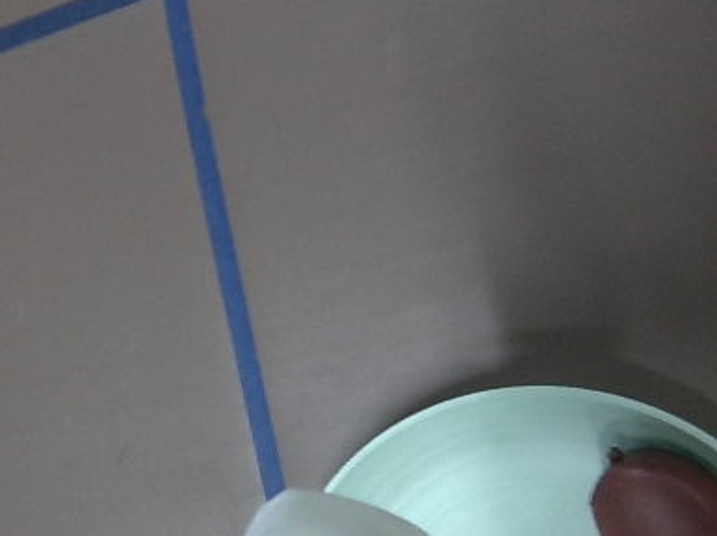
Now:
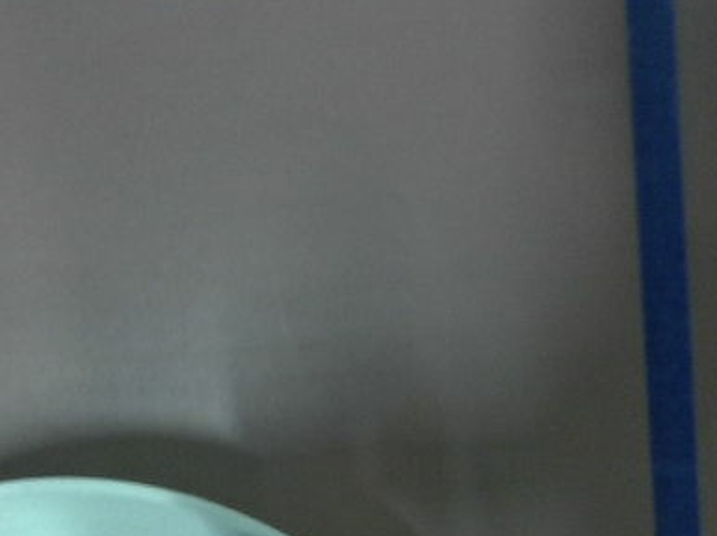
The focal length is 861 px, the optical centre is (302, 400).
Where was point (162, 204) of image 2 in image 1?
[531, 216]
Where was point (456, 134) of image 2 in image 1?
out of view
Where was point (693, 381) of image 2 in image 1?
out of view
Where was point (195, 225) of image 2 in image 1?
[555, 226]
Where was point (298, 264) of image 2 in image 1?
[628, 242]
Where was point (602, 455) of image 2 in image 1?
out of view
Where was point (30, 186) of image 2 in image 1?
[440, 216]
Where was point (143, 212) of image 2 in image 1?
[519, 222]
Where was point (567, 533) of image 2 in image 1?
out of view
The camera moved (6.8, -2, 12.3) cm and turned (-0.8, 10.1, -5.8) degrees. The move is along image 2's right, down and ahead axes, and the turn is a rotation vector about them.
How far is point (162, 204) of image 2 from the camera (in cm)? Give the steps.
Same point in image 1: (531, 216)
Lens distortion: small
Corrected for the turn = (531, 216) rotated by (0.8, -10.1, 5.8) degrees = (392, 225)
Disparity in x = 392 - 162 = 230 px
Pixels from centre = 392 - 302 = 90 px
Depth = (focal length * move right - pixels from centre * move ahead) / disparity = (861 * 6.8 - 90 * 12.3) / 230 = (5854.8 - 1107) / 230 = 4747.8 / 230 = 20.6 cm
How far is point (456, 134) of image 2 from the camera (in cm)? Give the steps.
Same point in image 1: out of view, so can't triangulate
Estimated depth ≈ 19.4 cm
